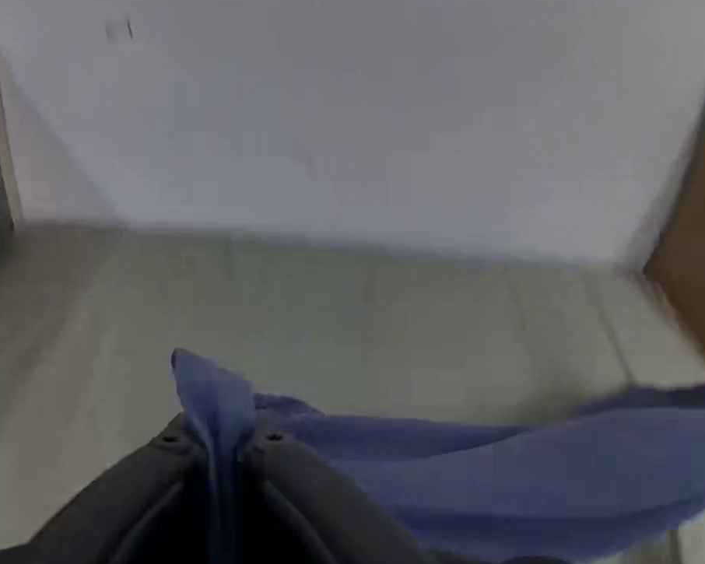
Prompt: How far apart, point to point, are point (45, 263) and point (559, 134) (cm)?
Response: ~99.6 cm

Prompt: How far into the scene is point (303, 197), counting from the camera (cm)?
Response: ~81.1 cm

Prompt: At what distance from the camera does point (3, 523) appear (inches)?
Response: ~12.0 in

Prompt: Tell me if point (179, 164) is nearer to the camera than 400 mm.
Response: no

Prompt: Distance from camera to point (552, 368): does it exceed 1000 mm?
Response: no

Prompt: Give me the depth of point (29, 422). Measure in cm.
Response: ~40.5 cm

